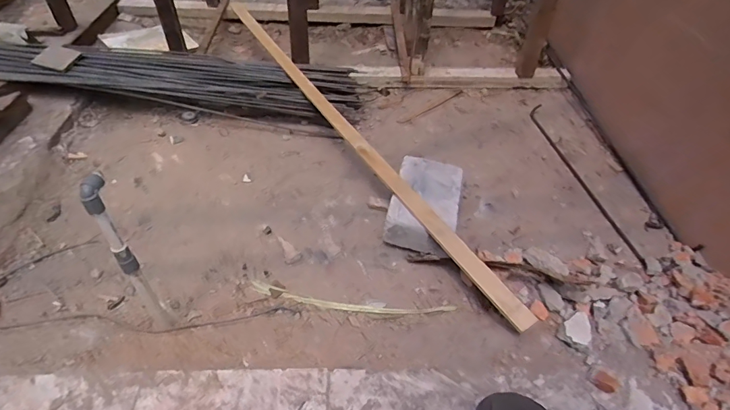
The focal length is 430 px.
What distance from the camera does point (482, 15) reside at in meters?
2.317

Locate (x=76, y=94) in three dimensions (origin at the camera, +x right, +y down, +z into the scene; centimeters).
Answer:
(-112.3, -43.2, 166.6)

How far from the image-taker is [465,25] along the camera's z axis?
2.290m

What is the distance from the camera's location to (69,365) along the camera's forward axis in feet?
3.072

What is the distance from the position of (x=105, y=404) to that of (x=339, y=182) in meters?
0.880

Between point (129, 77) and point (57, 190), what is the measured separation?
545 mm

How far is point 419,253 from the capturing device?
122.5 centimetres

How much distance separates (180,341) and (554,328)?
0.886 meters

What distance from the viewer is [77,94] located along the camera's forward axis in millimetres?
1664

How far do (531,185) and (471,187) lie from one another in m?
0.205

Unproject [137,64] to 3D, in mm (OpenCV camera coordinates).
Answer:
(-893, -552, 1678)

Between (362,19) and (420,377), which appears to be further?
(362,19)

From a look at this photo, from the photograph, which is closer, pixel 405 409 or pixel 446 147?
pixel 405 409

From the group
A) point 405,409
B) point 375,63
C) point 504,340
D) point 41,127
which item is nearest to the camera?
point 405,409

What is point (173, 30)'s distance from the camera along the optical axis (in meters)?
1.676

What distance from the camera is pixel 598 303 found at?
1.082m

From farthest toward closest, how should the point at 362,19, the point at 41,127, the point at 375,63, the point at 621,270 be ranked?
the point at 362,19 > the point at 375,63 > the point at 41,127 > the point at 621,270

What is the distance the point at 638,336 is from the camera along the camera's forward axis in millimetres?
1011

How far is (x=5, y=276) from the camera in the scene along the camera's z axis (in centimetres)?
116.1

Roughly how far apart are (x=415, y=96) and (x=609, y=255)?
1.006 m

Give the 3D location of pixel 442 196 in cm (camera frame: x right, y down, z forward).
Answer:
(23.0, -2.5, 126.5)

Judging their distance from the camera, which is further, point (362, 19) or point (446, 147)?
point (362, 19)

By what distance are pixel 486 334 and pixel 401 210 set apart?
39.3 cm
